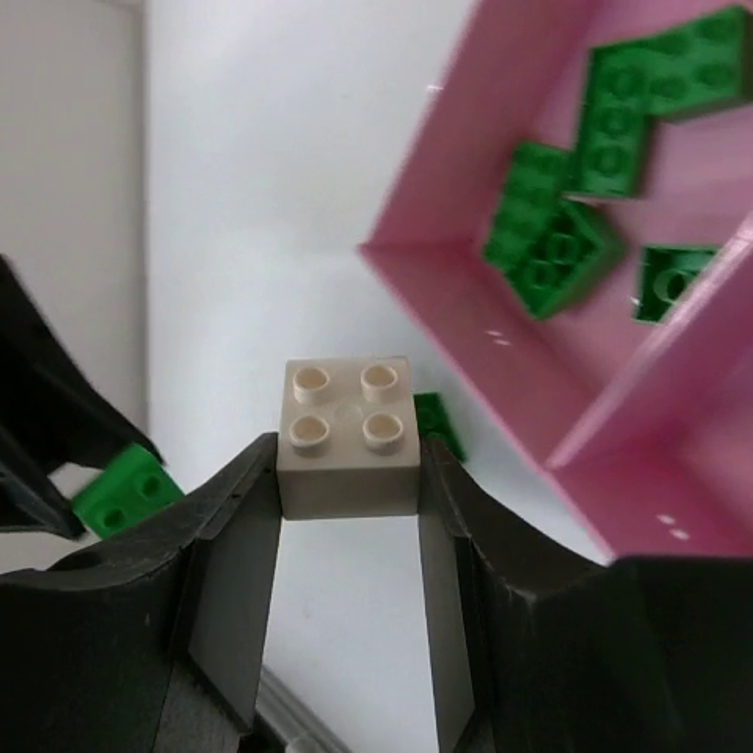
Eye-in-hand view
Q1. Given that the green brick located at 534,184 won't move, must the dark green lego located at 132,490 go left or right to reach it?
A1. right

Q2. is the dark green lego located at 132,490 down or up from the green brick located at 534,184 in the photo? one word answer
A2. down

